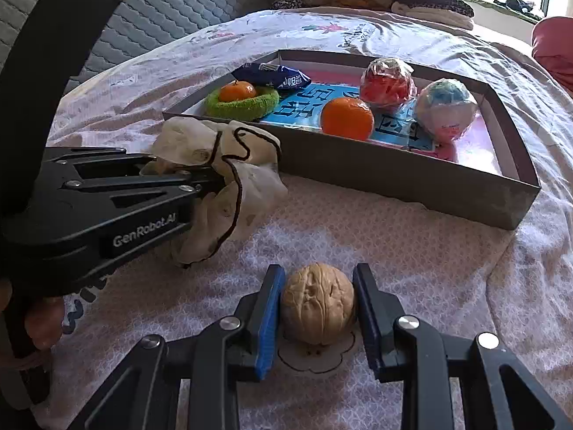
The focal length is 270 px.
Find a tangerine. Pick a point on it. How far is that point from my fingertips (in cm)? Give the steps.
Where the fingertips would meet: at (322, 277), depth ≈ 12.9 cm
Tangerine: at (345, 117), depth ≈ 19.0 cm
Forward = object depth − fingertip depth = 19.0 − 12.9 = 6.1 cm
Right of the fingertips ≈ 1.8 cm
Down from the fingertips ≈ -9.9 cm
Distance = √(forward² + right² + down²) = √(6.1² + 1.8² + (-9.9)²) = 11.8 cm
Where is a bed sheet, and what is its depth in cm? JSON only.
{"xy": [465, 273], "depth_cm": 12.6}
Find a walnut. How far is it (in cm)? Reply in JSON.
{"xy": [316, 306], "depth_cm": 9.4}
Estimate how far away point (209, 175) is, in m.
0.129
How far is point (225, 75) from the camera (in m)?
0.278
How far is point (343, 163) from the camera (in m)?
0.168
